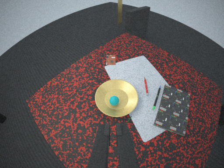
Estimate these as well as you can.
Query: How far does the book sit to either side of the jaws?
Result: Around 266mm to the right.
Query: left shift needed to align gripper with the pen at pixel (156,98)? (yes/no)
Result: no
Query: left/right distance from the fingertips to the plate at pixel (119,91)
Result: 32mm to the right or so.
Query: How far are the tips of the gripper jaws from the ball?
Result: My estimate: 298mm.
